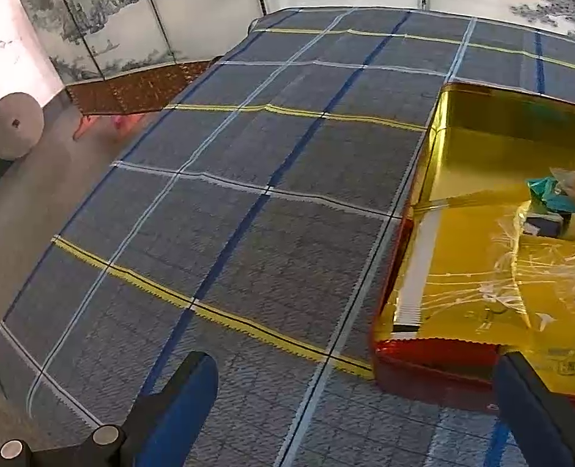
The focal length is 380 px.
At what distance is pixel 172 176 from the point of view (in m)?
0.345

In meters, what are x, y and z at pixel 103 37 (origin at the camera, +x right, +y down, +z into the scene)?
(-0.853, -0.860, 1.374)

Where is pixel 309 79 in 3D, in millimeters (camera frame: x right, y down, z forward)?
(20, -174, 402)

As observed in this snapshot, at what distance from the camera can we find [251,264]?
0.841 feet

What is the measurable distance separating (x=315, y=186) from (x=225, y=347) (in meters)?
0.138

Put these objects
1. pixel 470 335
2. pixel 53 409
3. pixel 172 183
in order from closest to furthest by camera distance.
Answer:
pixel 470 335 → pixel 53 409 → pixel 172 183

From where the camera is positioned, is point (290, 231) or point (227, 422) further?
point (290, 231)

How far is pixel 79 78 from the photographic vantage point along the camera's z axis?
1657mm

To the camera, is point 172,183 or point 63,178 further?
point 63,178

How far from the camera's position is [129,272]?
0.922 feet

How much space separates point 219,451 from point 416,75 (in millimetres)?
388

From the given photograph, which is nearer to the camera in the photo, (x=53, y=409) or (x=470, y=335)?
(x=470, y=335)

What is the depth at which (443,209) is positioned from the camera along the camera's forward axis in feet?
0.620

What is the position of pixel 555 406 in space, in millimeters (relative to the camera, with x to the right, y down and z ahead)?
(62, 41, 66)

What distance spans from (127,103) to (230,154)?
5.405ft

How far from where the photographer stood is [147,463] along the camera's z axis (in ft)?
0.218

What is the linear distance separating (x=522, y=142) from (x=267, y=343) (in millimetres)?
257

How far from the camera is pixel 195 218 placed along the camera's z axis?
0.299m

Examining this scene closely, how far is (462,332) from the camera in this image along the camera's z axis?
138mm

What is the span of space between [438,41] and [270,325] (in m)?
0.413

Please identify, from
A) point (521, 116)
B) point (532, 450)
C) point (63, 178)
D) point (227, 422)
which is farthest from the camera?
point (63, 178)

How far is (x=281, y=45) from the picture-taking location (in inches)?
19.26

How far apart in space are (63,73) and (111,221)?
1.925 metres
